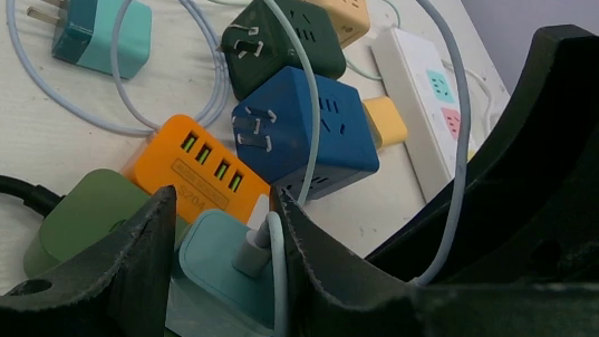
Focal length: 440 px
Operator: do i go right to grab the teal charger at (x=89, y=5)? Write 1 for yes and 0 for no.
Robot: 0
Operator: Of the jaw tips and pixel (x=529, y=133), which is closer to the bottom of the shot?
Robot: The jaw tips are nearer the bottom of the shot than pixel (x=529, y=133).
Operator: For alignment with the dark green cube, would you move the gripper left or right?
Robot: From what I can see, right.
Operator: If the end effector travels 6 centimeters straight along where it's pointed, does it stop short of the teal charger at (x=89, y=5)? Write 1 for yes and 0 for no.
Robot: 1
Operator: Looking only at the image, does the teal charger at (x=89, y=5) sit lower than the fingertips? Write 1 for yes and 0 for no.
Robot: 0.
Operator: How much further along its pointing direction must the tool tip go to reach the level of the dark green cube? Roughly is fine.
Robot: About 13 centimeters along the axis.
